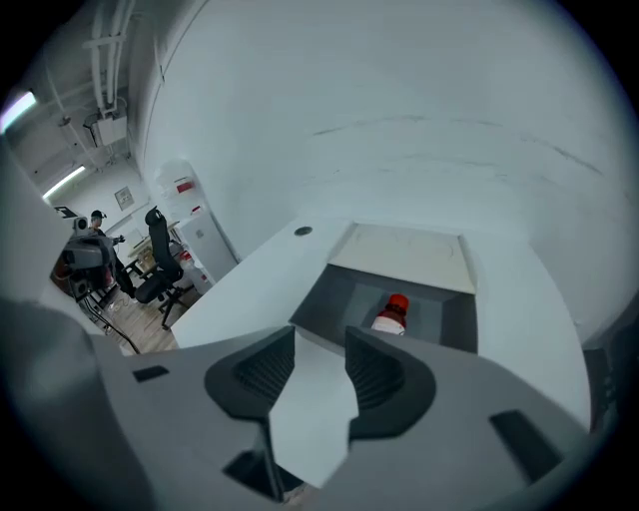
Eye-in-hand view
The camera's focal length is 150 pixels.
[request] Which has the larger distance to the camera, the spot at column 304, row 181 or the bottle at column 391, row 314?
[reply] spot at column 304, row 181
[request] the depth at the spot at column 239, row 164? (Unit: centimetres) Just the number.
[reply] 59.3
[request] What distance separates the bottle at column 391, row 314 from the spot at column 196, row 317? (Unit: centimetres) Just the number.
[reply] 41.0
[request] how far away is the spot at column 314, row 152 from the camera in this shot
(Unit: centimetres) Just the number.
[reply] 43.2
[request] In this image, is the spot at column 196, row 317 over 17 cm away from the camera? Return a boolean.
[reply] True
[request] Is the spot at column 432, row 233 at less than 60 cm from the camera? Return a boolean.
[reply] True
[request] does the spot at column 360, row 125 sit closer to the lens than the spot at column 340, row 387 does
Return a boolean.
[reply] False
